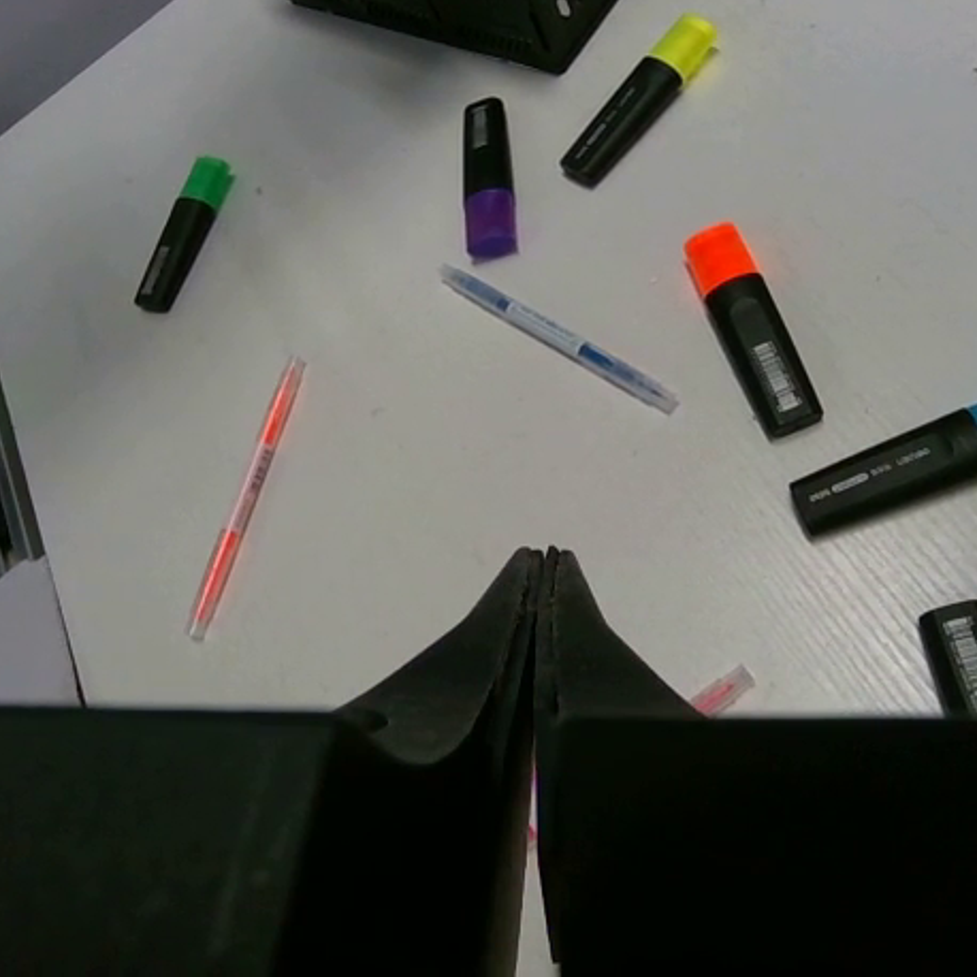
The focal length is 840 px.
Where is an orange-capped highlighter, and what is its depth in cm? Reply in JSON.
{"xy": [739, 303], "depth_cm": 36.3}
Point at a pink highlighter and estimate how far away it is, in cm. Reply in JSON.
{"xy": [975, 679], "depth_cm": 28.3}
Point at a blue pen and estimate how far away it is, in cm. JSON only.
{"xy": [474, 289], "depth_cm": 42.9}
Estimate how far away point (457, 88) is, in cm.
49.9
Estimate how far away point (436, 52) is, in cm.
51.8
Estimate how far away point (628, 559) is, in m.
0.353
